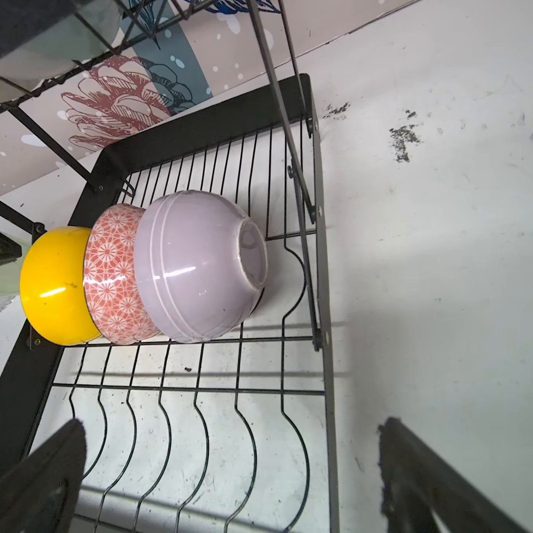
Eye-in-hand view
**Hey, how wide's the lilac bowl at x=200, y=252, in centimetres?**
About 9.5 centimetres across.

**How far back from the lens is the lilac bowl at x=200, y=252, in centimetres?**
Estimated at 19.3 centimetres.

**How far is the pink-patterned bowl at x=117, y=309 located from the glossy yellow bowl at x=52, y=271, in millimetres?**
Close to 77 millimetres.

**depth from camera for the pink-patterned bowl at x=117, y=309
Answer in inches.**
It's about 8.7 inches away.

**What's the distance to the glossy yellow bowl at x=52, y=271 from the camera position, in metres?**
I'd estimate 0.251 metres.

